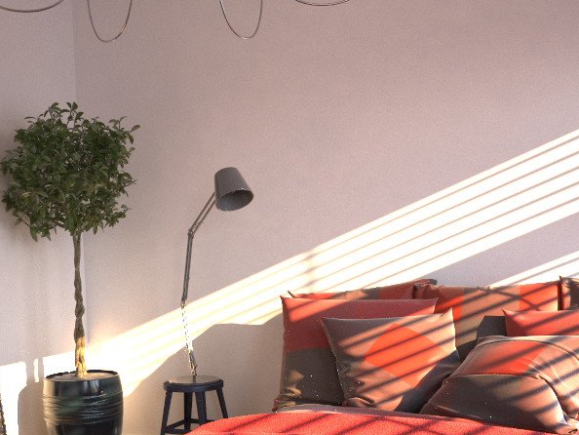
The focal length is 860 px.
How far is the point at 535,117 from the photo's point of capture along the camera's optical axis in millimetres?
4284

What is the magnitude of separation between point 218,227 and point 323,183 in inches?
26.5

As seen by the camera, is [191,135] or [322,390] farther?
[191,135]

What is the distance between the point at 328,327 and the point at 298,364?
24 centimetres

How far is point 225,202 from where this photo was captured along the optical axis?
14.1 feet

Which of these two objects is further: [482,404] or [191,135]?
[191,135]

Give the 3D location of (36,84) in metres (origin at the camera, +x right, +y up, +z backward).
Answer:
(-1.46, 0.77, -4.98)

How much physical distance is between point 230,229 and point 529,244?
1622mm

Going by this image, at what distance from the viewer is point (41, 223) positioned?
4561 mm

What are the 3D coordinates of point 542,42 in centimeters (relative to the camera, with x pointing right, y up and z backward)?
(119, 82, -428)

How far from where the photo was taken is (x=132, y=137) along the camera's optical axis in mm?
4684

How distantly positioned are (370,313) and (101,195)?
5.25ft

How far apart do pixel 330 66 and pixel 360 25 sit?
0.82 ft

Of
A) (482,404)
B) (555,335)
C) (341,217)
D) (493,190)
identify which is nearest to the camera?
(482,404)

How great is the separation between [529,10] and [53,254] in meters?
2.88

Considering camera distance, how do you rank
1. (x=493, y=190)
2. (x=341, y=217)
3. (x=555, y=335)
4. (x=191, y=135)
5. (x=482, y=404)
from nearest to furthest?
(x=482, y=404) < (x=555, y=335) < (x=493, y=190) < (x=341, y=217) < (x=191, y=135)

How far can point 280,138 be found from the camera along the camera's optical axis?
15.7 feet

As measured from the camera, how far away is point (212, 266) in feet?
16.2

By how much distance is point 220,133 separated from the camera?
4.94m

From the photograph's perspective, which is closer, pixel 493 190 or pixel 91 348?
pixel 493 190

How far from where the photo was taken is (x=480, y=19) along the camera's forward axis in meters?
4.40

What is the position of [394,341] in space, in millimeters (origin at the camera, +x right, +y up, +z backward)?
(455, -540, -3756)

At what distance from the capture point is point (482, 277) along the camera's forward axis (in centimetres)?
436
